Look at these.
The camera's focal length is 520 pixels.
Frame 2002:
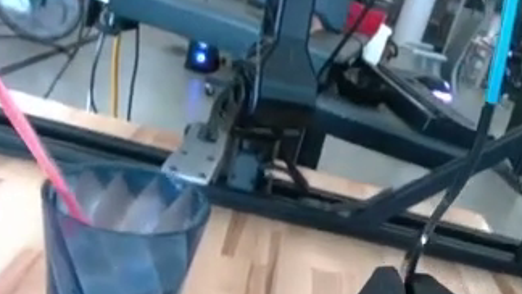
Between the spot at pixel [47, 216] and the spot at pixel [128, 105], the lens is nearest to the spot at pixel [47, 216].
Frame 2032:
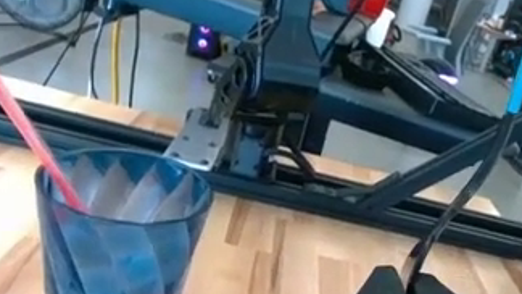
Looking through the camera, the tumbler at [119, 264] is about 276 mm away.
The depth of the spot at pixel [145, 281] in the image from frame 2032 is 287 mm.
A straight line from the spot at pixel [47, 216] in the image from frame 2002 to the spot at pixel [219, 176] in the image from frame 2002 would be 305 mm long.
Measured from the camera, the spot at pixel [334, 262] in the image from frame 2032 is 481 mm away.
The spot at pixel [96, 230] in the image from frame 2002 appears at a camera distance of 278 mm.
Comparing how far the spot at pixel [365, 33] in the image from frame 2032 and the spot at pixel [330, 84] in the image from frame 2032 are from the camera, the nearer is the spot at pixel [330, 84] in the image from frame 2032.
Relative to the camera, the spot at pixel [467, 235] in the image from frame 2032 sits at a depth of 560 mm.
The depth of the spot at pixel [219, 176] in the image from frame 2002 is 593 mm.
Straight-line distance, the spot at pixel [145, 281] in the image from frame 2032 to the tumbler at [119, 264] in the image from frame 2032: 19 mm.
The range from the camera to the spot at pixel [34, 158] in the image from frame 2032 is 548 mm.
